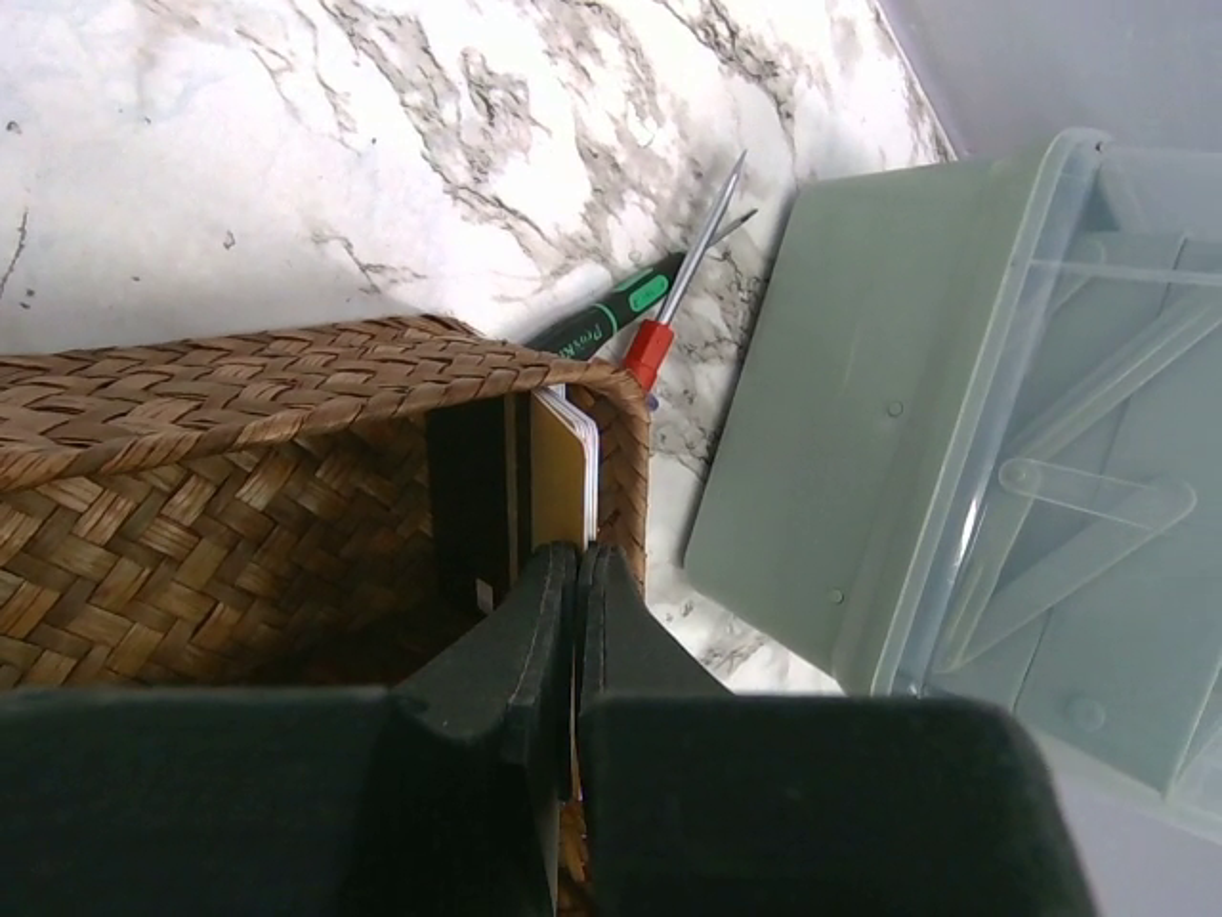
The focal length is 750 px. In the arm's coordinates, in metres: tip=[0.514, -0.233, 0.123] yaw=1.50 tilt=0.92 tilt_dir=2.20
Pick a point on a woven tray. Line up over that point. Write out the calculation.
Woven tray: at (214, 501)
Where the gripper would land: (509, 528)
Error right in the picture ≈ -0.039 m
Error up in the picture ≈ -0.003 m
Picture right, in the arm's axes = (cos(yaw), sin(yaw)) = (cos(1.50), sin(1.50)) = (0.071, 0.997)
Picture up, in the arm's axes = (-sin(yaw), cos(yaw)) = (-0.997, 0.071)
Move = error right × picture right + error up × picture up = -0.039 × (0.071, 0.997) + (-0.003) × (-0.997, 0.071) = (0.000, -0.039) m
New position = tip + move = (0.514, -0.233) + (0.000, -0.039) = (0.514, -0.272) m
Length of the move = √(0.000² + (-0.039)²) = 0.039 m
Already lined up (within 0.02 m)? 0.039 ≥ 0.02, so no
